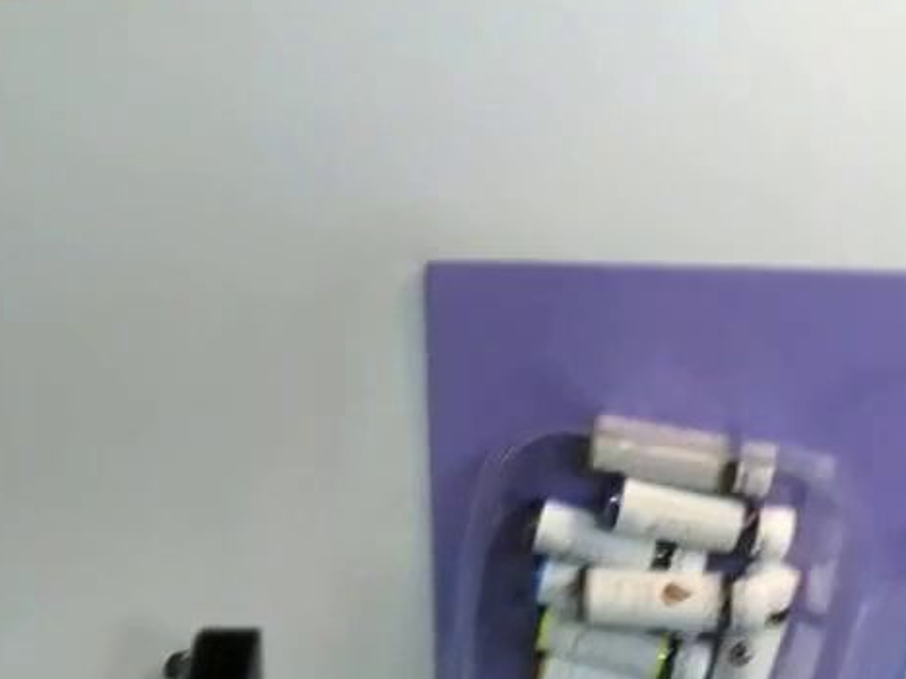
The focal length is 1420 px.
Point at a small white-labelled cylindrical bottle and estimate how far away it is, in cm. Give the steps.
Pixel: (656, 511)
Opposite edges: (607, 503), (792, 537)
Span in pixels = √((792 − 607)² + (537 − 503)²) = 188 px
Real span ≈ 7.9 cm
Distance = focal length × real span ÷ span in pixels = 1420 × 7.9 ÷ 188 = 59.7 cm
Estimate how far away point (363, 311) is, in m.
0.61
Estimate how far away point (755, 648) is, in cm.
62.2
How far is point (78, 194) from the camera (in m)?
0.62
